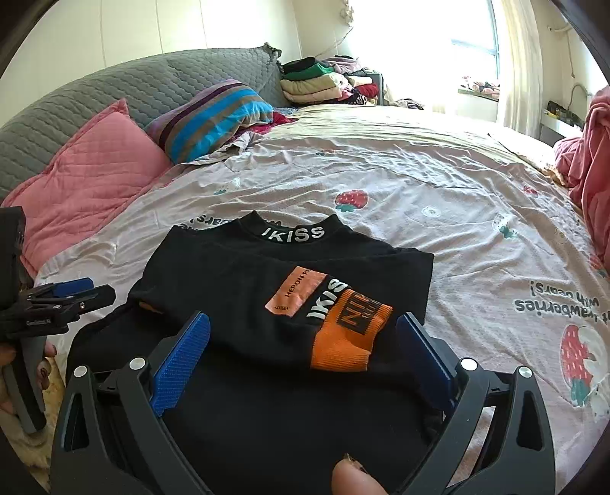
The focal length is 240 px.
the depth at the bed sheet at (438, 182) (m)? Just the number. 0.418
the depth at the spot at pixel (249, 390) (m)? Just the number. 0.170
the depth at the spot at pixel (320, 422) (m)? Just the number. 0.142
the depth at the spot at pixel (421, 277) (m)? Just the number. 0.239
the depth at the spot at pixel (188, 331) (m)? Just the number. 0.090
